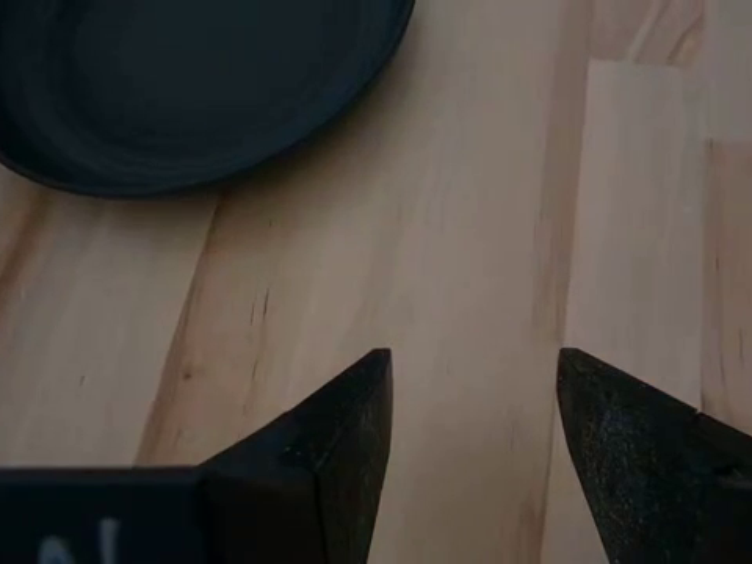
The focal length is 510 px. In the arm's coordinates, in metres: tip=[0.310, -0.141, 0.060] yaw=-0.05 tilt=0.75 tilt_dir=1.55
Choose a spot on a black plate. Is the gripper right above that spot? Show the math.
Black plate: at (127, 96)
Spot straight below the gripper: (472, 420)
Gap right in the picture ~ -0.142 m
Gap up in the picture ~ 0.131 m
Picture right, in the arm's axes = (cos(yaw), sin(yaw)) = (cos(-0.05), sin(-0.05)) = (0.999, -0.050)
Picture up, in the arm's axes = (-sin(yaw), cos(yaw)) = (0.050, 0.999)
Move = gap right * picture right + gap up * picture up = -0.142 * (0.999, -0.050) + 0.131 * (0.050, 0.999) = (-0.135, 0.138) m
Goal = tip + move = (0.310, -0.141) + (-0.135, 0.138) = (0.175, -0.003) m
Length of the move = sqrt((-0.135)**2 + 0.138**2) = 0.193 m
Lined up (within 0.02 m)? 0.193 >= 0.02, so no
